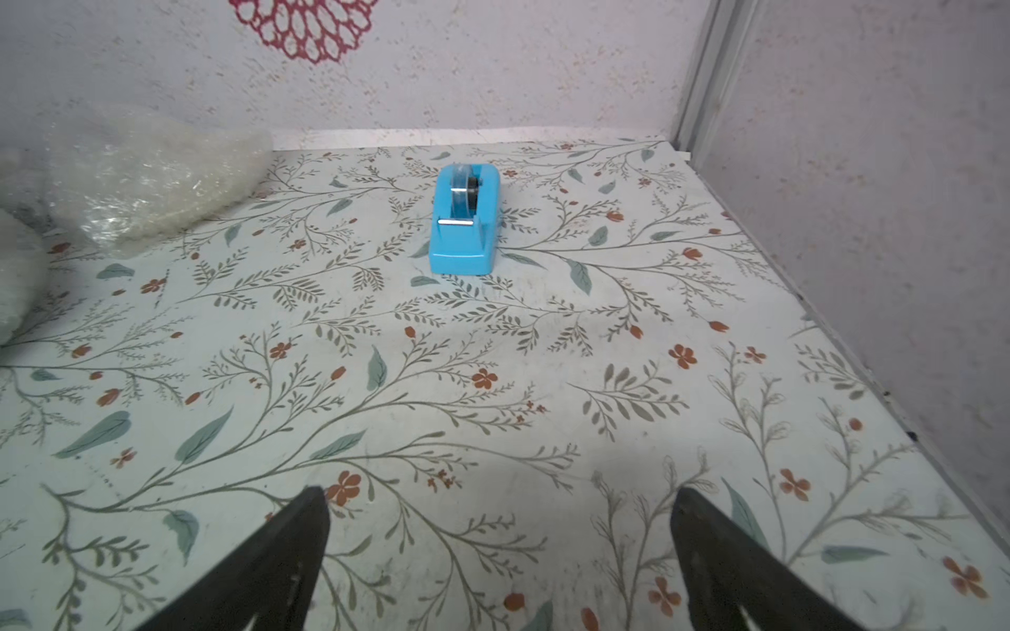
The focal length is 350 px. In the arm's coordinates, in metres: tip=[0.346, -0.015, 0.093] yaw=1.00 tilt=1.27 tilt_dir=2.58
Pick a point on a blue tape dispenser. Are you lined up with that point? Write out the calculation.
Blue tape dispenser: at (464, 222)
Going straight down, the gripper lands at: (509, 582)
Gap right in the image ≈ -0.030 m
Gap up in the image ≈ 0.193 m
Image right, in the arm's axes = (cos(yaw), sin(yaw)) = (cos(1.00), sin(1.00)) = (0.540, 0.841)
Image up, in the arm's axes = (-sin(yaw), cos(yaw)) = (-0.841, 0.540)
Move = gap right × image right + gap up × image up = -0.030 × (0.540, 0.841) + 0.193 × (-0.841, 0.540) = (-0.179, 0.079) m
Goal = tip + move = (0.346, -0.015) + (-0.179, 0.079) = (0.167, 0.064) m
Length of the move = √((-0.179)² + 0.079²) = 0.196 m
Lined up (within 0.02 m)? 0.196 ≥ 0.02, so no
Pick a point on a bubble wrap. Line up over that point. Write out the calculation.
Bubble wrap: at (142, 174)
Going straight down, the gripper lands at: (509, 582)
Gap right in the image ≈ -0.311 m
Gap up in the image ≈ 0.254 m
Image right, in the arm's axes = (cos(yaw), sin(yaw)) = (cos(1.00), sin(1.00)) = (0.540, 0.841)
Image up, in the arm's axes = (-sin(yaw), cos(yaw)) = (-0.841, 0.540)
Move = gap right × image right + gap up × image up = -0.311 × (0.540, 0.841) + 0.254 × (-0.841, 0.540) = (-0.382, -0.124) m
Goal = tip + move = (0.346, -0.015) + (-0.382, -0.124) = (-0.036, -0.139) m
Length of the move = √((-0.382)² + (-0.124)²) = 0.402 m
Lined up already (within 0.02 m)? 0.402 ≥ 0.02, so no
